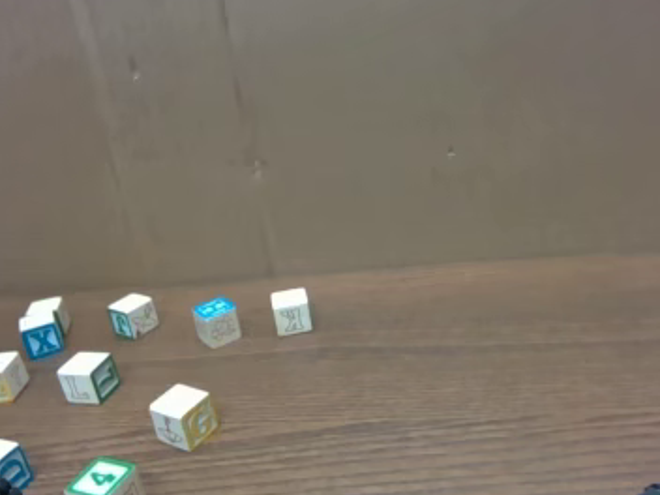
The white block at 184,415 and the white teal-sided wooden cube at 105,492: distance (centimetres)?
Roughly 7.3 centimetres in a straight line.
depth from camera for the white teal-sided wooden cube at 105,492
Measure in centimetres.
About 33.5 centimetres from the camera.
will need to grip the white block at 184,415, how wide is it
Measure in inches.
Close to 1.8 inches.
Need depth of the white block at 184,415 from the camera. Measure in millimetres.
Roughly 395 millimetres.
